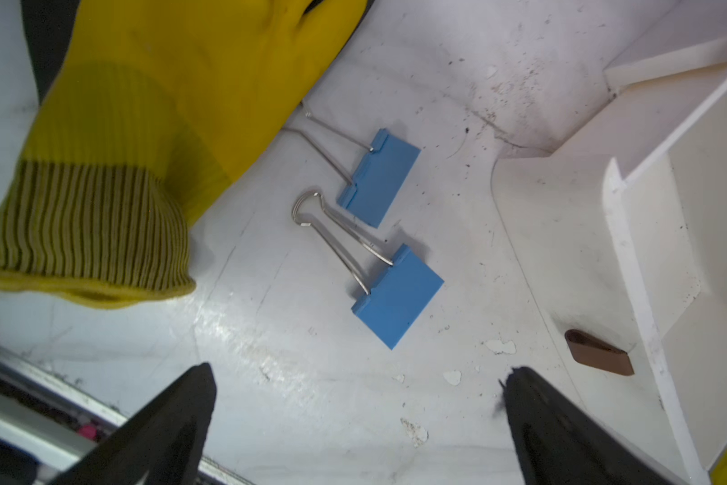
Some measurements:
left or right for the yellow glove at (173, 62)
Left
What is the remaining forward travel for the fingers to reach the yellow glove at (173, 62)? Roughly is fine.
8 cm
